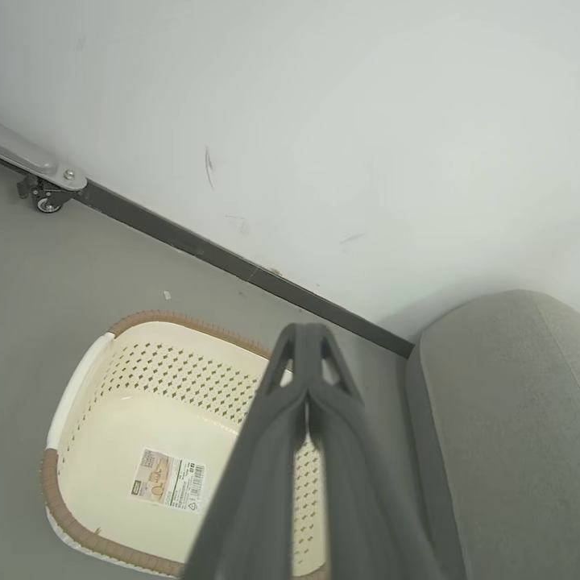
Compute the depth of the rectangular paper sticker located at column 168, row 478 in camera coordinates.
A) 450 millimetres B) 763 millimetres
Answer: A
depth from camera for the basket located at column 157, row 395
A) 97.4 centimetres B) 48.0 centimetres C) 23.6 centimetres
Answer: B
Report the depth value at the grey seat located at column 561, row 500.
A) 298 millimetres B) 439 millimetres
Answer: B
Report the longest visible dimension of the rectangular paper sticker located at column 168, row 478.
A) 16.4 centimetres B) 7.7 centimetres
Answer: B
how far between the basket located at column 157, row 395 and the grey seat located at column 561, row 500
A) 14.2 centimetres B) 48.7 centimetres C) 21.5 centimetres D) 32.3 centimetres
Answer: B
